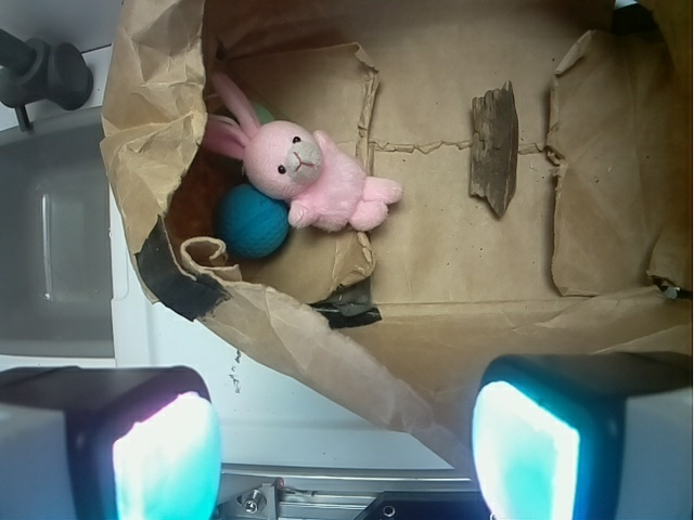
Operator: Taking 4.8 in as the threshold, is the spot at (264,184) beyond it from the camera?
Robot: yep
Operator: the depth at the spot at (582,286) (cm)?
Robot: 19.2 cm from the camera.
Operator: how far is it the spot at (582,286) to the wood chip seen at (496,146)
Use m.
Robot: About 0.092 m.
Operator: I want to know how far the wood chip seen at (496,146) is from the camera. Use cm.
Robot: That's 18.9 cm.
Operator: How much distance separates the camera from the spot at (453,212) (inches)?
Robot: Maybe 8.1 in.
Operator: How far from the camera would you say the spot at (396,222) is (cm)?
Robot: Close to 20.9 cm.
